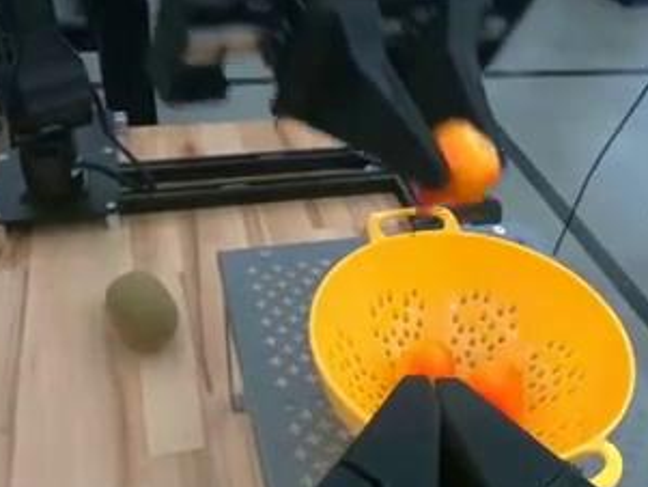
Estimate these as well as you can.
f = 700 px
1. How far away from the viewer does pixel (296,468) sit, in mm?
Around 341 mm.
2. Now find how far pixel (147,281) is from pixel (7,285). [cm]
The distance is about 15.0 cm.
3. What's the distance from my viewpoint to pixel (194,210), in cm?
Approximately 77.0 cm.
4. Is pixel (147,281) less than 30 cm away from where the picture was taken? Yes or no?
No.
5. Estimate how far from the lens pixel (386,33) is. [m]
Around 0.305 m.
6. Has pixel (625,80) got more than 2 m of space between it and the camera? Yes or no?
Yes.
